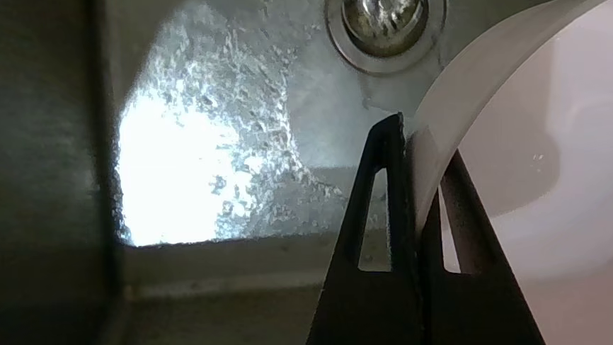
[INFO] pixel [203, 102] z-depth: 40.7 centimeters
[INFO] pixel [127, 329] ↔ pixel [182, 244] distance: 8.0 centimeters
[INFO] real distance pixel [291, 54] to pixel [203, 102]: 8.7 centimeters
[INFO] pixel [381, 69] camera distance: 43.5 centimeters
